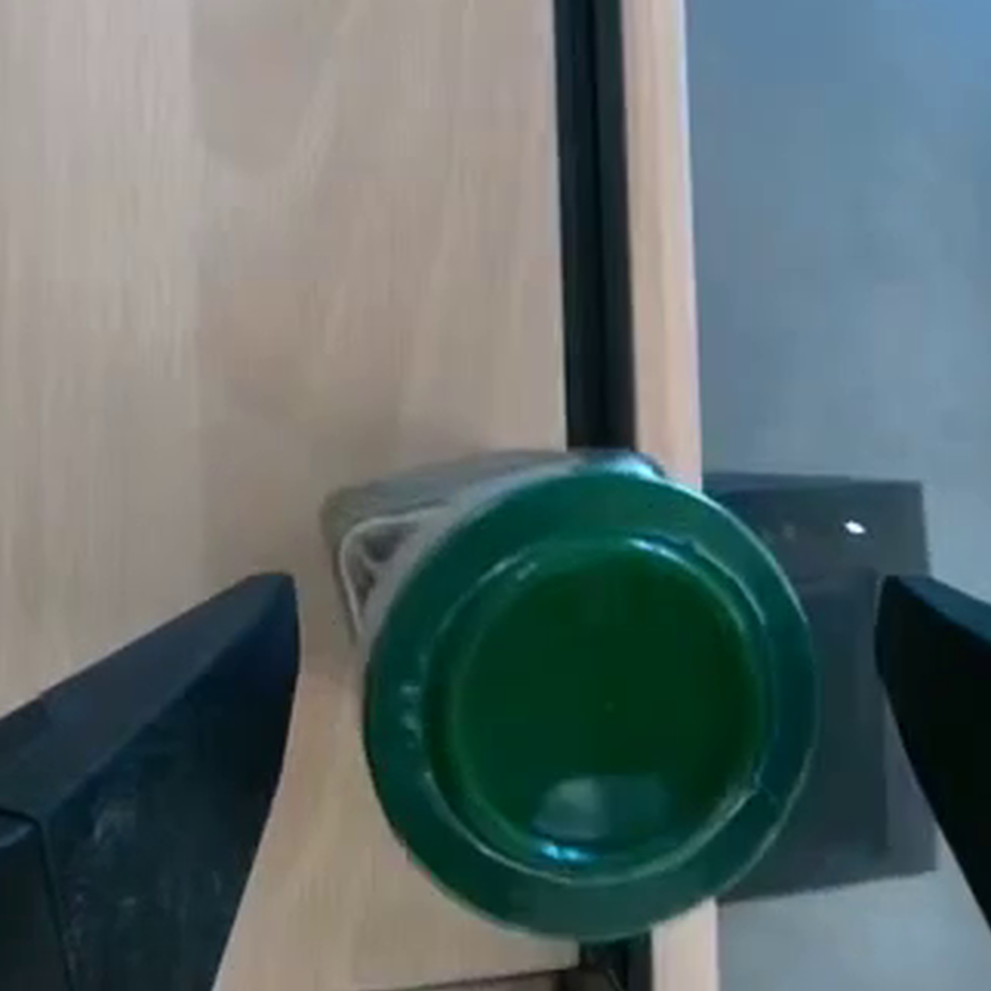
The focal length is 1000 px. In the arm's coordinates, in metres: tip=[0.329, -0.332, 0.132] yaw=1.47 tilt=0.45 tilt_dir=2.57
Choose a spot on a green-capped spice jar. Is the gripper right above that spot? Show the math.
Green-capped spice jar: pixel (580, 623)
Where the gripper would land: (595, 612)
Gap right in the picture ≈ -0.007 m
Gap up in the picture ≈ 0.001 m
Picture right, in the arm's axes = (cos(yaw), sin(yaw)) = (cos(1.47), sin(1.47)) = (0.101, 0.995)
Picture up, in the arm's axes = (-sin(yaw), cos(yaw)) = (-0.995, 0.101)
Move = gap right * picture right + gap up * picture up = -0.007 * (0.101, 0.995) + 0.001 * (-0.995, 0.101) = (-0.002, -0.007) m
Target = tip + move = (0.329, -0.332) + (-0.002, -0.007) = (0.327, -0.339) m
Distance to move = sqrt((-0.002)^2 + (-0.007)^2) = 0.007 m
Lined up (within 0.02 m)? 0.007 < 0.02, so yes
